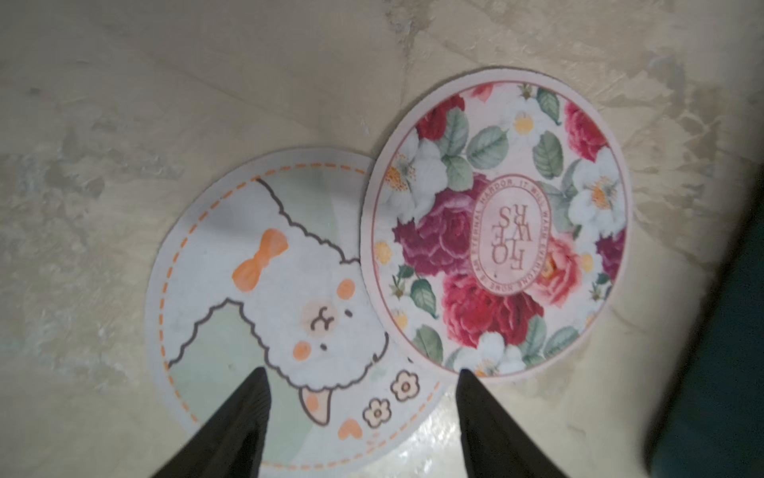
Prompt: gripper pushed 6 cm where it points... still short of the rose coaster at (496, 224)? Answer yes or no.
Response: yes

Prompt: Check the distance from my fingertips to the llama coaster at (265, 298).
Response: 7.9 cm

Prompt: Do you need to move left to be aligned with the rose coaster at (496, 224)? Answer yes or no.
Response: no

Prompt: How far is the rose coaster at (496, 224) displaced vertically from the end effector's aim, in the end effector frame?
Response: 2.2 cm up

